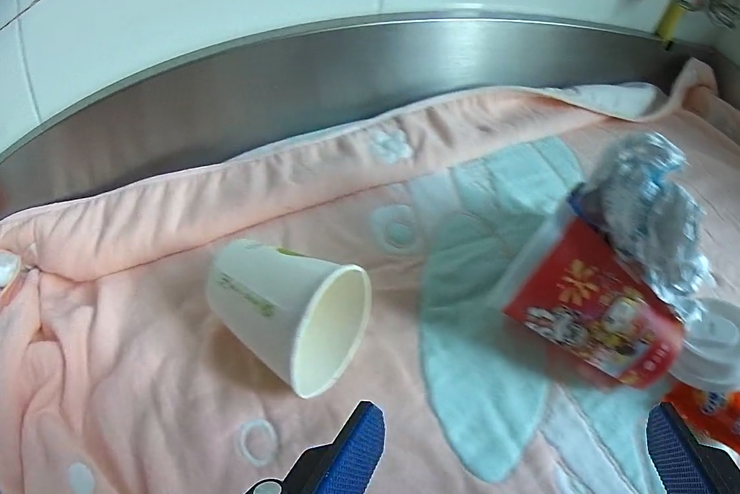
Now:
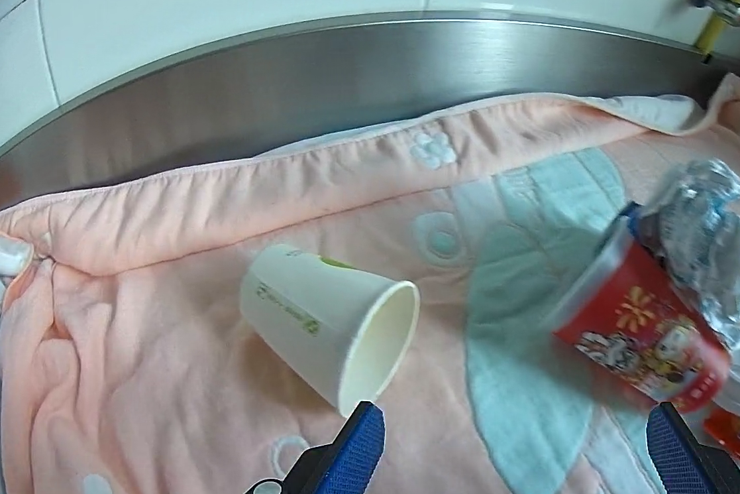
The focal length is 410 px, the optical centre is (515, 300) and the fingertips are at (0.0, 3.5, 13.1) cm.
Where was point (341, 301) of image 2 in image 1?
[293, 286]
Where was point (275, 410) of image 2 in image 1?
[242, 396]
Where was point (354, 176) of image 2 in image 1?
[314, 175]
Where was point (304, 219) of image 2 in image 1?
[268, 218]
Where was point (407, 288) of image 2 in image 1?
[355, 272]
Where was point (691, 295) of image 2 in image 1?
[638, 268]
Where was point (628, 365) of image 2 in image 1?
[576, 339]
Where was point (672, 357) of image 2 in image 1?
[620, 329]
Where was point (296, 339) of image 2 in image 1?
[255, 324]
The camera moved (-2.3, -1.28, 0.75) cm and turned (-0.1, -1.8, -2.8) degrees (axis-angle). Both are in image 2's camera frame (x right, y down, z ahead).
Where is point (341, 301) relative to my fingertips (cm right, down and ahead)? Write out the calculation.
Match in image 1: (293, 286)
Lens distortion: too large to triangulate
Depth: about 17.3 cm
Right of the camera: about -7.9 cm
Down from the camera: about 0.0 cm
From the fingertips = (right, down, depth) - fingertips = (-7.9, 0.0, 17.3) - (0.0, 3.5, 13.1) = (-7.9, -3.5, 4.2) cm
If I closed now, would that point be between the fingertips? no
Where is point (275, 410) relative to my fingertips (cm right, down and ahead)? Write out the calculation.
Match in image 1: (242, 396)
Lens distortion: large, but it has little effect on this depth
Without the rotation = (242, 396) rotated by (0.1, 1.8, 2.8) degrees = (256, 380)
Parallax in y = 380 - 410 = -30 px
Pixels from centre = 380 - 300 = 80 px
Depth = (focal length * move down - pixels from centre * move ahead) / parallax = (410 * (-1.28) - 80 * 0.75) / (-30) = (-524.8 - 60) / (-30) = -584.8 / (-30) = 19.5 cm
Right of the camera: about -13.5 cm
Down from the camera: about 6.2 cm
From the fingertips = (right, down, depth) - fingertips = (-13.5, 6.2, 19.5) - (0.0, 3.5, 13.1) = (-13.5, 2.7, 6.4) cm
If I closed now, would that point be between the fingertips? no
